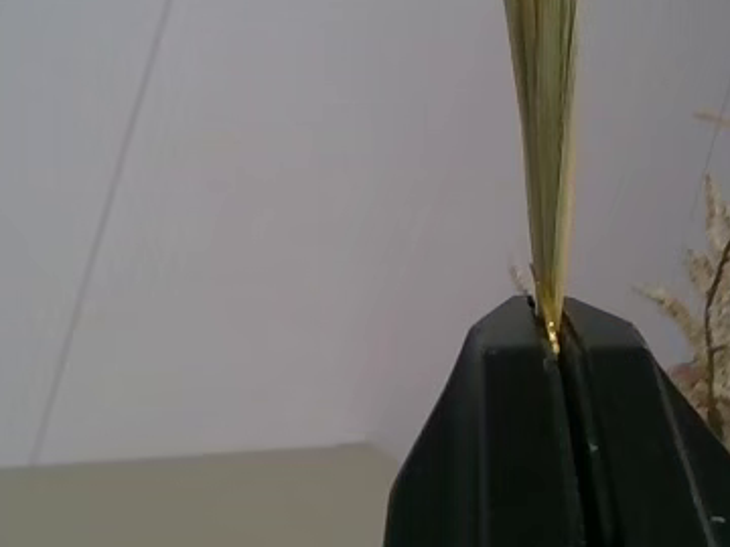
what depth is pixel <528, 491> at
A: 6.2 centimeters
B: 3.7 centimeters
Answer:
A
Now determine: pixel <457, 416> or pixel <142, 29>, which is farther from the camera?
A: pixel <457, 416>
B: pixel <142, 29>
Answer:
B
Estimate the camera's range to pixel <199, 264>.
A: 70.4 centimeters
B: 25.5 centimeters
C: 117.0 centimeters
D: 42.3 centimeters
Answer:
A
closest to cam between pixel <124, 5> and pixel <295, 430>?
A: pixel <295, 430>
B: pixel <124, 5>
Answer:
B
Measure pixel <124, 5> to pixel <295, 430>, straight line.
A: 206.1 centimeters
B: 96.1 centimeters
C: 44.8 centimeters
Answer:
C
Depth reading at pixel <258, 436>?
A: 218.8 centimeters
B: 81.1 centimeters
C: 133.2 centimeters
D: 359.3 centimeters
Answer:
B
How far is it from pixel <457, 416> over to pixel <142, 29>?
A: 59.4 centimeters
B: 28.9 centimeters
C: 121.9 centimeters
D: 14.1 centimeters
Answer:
A
